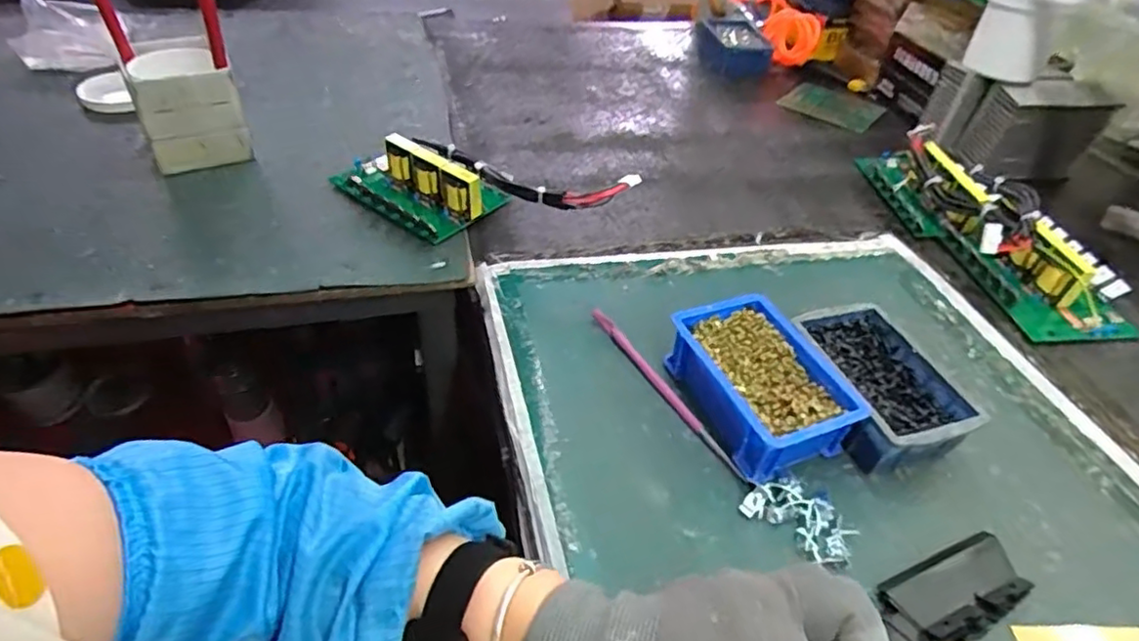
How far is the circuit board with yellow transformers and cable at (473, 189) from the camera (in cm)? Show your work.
Edge pixels: (331, 178), (641, 181)
True span ~ 33.6 cm
Span in pixels = sqrt((641 - 331)**2 + (181 - 178)**2) = 310 px
Focal length ~ 630 px
Distance from the camera = focal length * true span / span in pixels = 630 * 33.6 / 310 = 68.3 cm
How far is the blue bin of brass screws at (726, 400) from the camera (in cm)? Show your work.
Edge pixels: (717, 302), (830, 457)
True span ~ 15.8 cm
Span in pixels = sqrt((830 - 717)**2 + (457 - 302)**2) = 192 px
Distance from the camera = focal length * true span / span in pixels = 630 * 15.8 / 192 = 51.8 cm
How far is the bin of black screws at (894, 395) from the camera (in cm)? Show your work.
Edge pixels: (864, 303), (926, 458)
True span ~ 14.1 cm
Span in pixels = sqrt((926 - 864)**2 + (458 - 303)**2) = 167 px
Distance from the camera = focal length * true span / span in pixels = 630 * 14.1 / 167 = 53.2 cm
